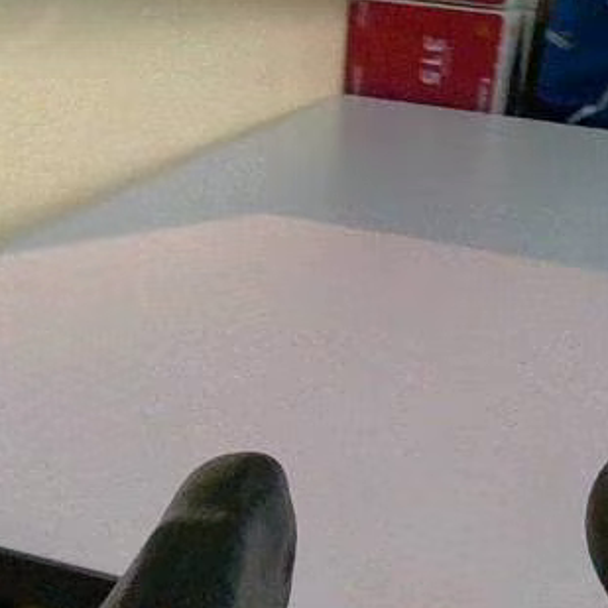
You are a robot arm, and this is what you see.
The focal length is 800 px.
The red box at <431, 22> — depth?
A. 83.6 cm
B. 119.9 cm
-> A
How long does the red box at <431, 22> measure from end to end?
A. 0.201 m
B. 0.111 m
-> A
